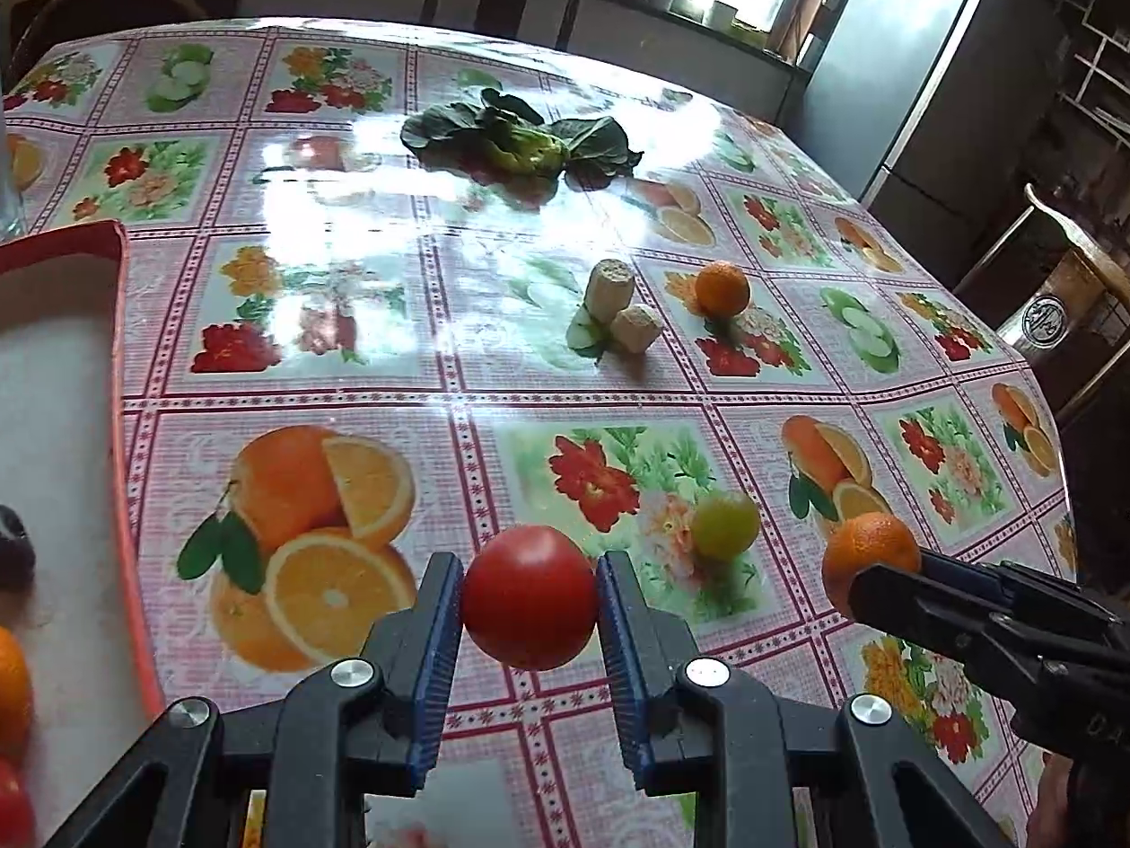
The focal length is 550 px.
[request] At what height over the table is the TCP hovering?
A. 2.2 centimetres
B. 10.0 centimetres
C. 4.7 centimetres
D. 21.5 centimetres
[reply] C
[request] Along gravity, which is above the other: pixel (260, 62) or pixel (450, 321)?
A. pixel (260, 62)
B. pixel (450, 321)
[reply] A
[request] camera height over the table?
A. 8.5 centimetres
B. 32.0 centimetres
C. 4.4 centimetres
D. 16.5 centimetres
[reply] D
